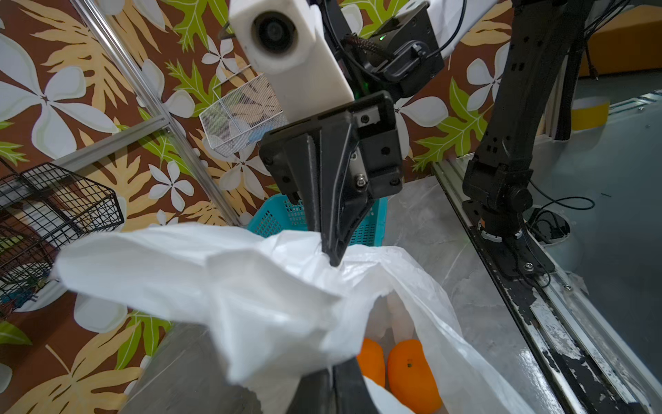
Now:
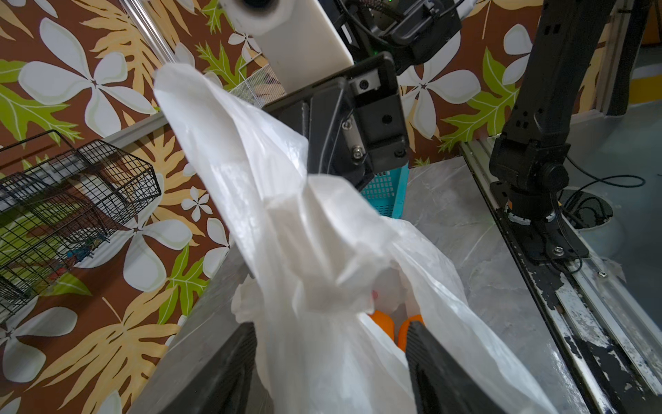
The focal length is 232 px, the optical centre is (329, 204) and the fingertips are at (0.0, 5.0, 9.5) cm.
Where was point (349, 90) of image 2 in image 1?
[354, 124]
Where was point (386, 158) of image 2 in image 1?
[383, 186]
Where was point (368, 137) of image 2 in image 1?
[368, 166]
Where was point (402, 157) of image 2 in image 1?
[396, 185]
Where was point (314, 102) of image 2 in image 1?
[323, 135]
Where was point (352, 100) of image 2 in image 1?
[357, 134]
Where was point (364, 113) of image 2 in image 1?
[366, 144]
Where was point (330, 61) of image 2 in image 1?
[334, 97]
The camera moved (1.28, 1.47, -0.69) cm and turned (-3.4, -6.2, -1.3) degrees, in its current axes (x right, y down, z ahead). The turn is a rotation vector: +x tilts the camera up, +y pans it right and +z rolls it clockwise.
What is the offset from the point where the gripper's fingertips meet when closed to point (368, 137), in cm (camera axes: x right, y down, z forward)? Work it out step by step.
Match in image 1: (368, 166)
Lens distortion: small, but non-square pixels can throw off triangulation
Estimated depth ≈ 15.8 cm
Right of the camera ≈ 2.6 cm
Down from the camera ≈ -4.3 cm
Offset = (right, down, depth) − fingertips = (2.6, -4.3, 15.8) − (0.0, 5.0, 9.5) = (2.6, -9.3, 6.3) cm
Would closing now pinch that exact spot? no
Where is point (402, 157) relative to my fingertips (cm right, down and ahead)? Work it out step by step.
Match in image 1: (396, 185)
Lens distortion: small
Without the rotation = (396, 185) rotated by (3.4, 6.2, 1.3) degrees = (425, 172)
Parallax in x = 425 − 402 = 23 px
Pixels from centre = 425 − 329 = 96 px
Depth = (focal length × move right − pixels from centre × move ahead) / parallax = (232 × 1.28 − 96 × (-0.69)) / 23 = (296.96 − (-66.24)) / 23 = 363.2 / 23 = 15.8 cm
Right of the camera ≈ 5.0 cm
Down from the camera ≈ -3.0 cm
Offset = (right, down, depth) − fingertips = (5.0, -3.0, 15.8) − (0.0, 5.0, 9.5) = (5.0, -8.0, 6.3) cm
Would closing now pinch that exact spot? no
